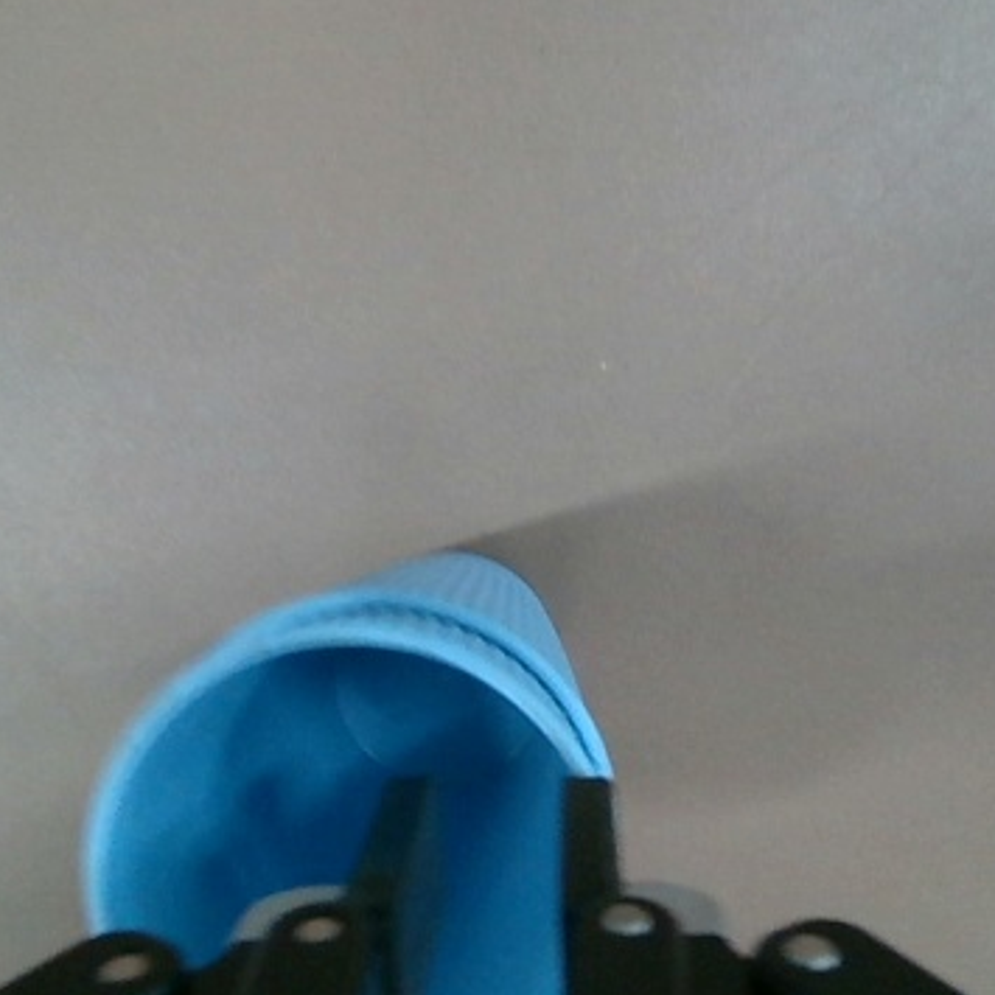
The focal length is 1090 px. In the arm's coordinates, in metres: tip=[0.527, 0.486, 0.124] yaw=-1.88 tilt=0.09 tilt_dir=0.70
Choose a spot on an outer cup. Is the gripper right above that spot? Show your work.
Outer cup: at (239, 788)
Going straight down, the gripper lands at: (556, 649)
Gap right in the picture ≈ -0.057 m
Gap up in the picture ≈ -0.011 m
Picture right, in the arm's axes = (cos(yaw), sin(yaw)) = (cos(-1.88), sin(-1.88)) = (-0.304, -0.953)
Picture up, in the arm's axes = (-sin(yaw), cos(yaw)) = (0.953, -0.304)
Move = gap right × picture right + gap up × picture up = -0.057 × (-0.304, -0.953) + (-0.011) × (0.953, -0.304) = (0.007, 0.058) m
New position = tip + move = (0.527, 0.486) + (0.007, 0.058) = (0.534, 0.544) m
Length of the move = √(0.007² + 0.058²) = 0.058 m
Lined up (within 0.02 m)? 0.058 ≥ 0.02, so no
